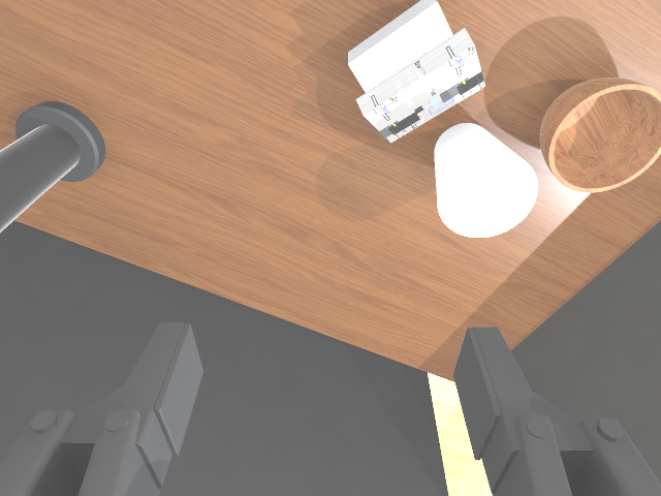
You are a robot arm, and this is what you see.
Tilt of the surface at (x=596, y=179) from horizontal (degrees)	85
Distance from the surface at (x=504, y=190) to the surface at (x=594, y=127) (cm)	13
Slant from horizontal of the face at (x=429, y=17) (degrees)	1
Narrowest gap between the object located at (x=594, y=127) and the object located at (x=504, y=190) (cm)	3
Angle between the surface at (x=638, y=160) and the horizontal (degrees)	87
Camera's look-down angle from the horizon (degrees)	54
